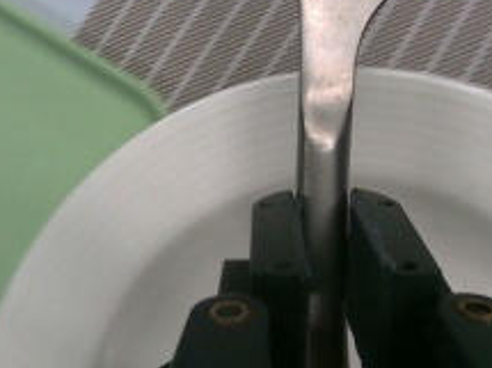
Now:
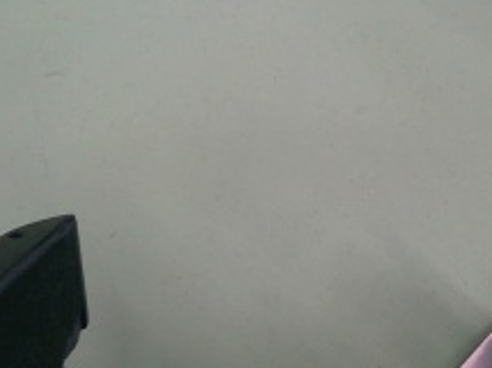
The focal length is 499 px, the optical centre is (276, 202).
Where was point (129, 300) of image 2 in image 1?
out of view
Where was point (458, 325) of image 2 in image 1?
out of view
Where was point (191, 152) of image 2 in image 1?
out of view
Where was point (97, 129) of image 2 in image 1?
out of view
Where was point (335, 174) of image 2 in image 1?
out of view
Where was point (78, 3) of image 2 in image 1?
out of view
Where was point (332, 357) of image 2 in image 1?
out of view
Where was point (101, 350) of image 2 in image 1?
out of view
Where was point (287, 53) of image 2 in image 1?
out of view
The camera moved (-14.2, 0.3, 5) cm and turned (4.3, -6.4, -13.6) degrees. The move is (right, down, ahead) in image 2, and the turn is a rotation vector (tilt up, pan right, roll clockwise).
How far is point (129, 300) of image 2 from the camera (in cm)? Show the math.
In image 1: out of view, so can't triangulate
Depth ≈ 15.4 cm
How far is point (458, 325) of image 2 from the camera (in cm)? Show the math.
In image 1: out of view, so can't triangulate
Depth ≈ 13.8 cm
